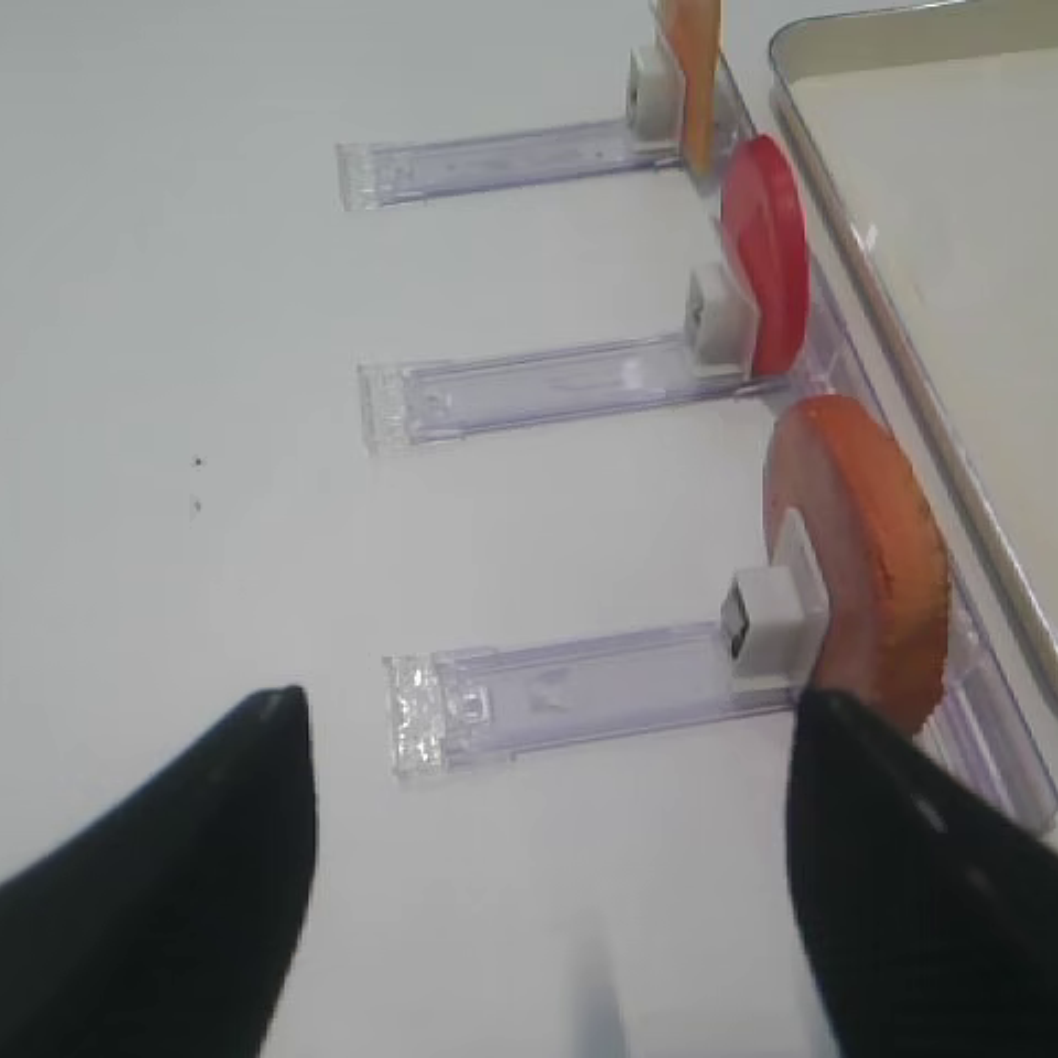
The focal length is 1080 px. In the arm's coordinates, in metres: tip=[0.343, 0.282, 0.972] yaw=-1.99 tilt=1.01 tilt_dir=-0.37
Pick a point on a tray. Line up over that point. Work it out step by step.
Tray: pixel (1023, 166)
Spot straight below the gripper: (601, 1046)
Error right in the image ≈ 0.199 m
Error up in the image ≈ 0.344 m
Image right, in the arm's axes = (cos(yaw), sin(yaw)) = (cos(-1.99), sin(-1.99)) = (-0.407, -0.913)
Image up, in the arm's axes = (-sin(yaw), cos(yaw)) = (0.913, -0.407)
Move = error right × image right + error up × image up = 0.199 × (-0.407, -0.913) + 0.344 × (0.913, -0.407) = (0.233, -0.322) m
New position = tip + move = (0.343, 0.282) + (0.233, -0.322) = (0.576, -0.040) m
Distance to move = √(0.233² + (-0.322)²) = 0.397 m
Already lined up (within 0.02 m)? 0.397 ≥ 0.02, so no
